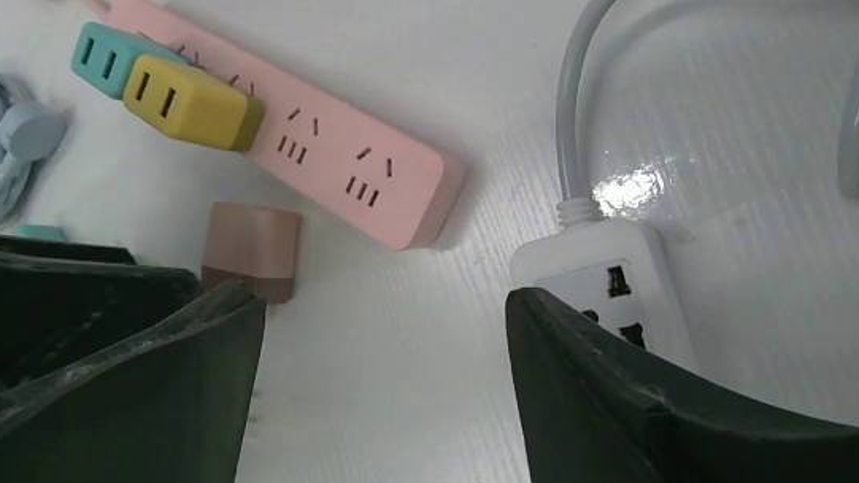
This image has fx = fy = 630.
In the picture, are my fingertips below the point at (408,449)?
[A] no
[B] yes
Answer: [A] no
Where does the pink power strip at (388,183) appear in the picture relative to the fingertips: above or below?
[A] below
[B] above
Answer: [B] above
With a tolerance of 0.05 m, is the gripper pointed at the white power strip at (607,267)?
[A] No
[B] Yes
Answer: [A] No
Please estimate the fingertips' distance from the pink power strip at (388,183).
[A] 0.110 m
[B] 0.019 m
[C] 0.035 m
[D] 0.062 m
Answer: [A] 0.110 m
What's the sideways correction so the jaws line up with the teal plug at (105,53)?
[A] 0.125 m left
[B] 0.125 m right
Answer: [A] 0.125 m left
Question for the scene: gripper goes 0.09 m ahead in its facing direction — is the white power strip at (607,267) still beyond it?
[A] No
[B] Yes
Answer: [A] No
